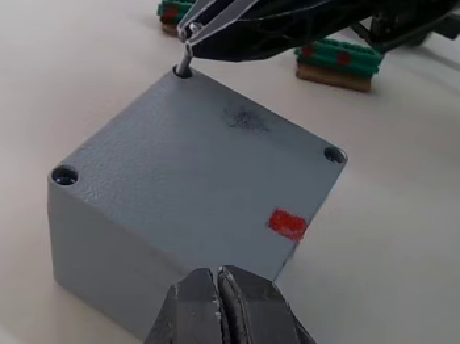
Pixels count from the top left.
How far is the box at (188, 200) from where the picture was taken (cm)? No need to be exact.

About 16 cm from the camera.

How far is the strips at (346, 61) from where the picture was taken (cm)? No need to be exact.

About 29 cm from the camera.

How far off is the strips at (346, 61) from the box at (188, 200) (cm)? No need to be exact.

Estimated: 18 cm.

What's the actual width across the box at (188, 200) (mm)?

About 70 mm, judging by the image.

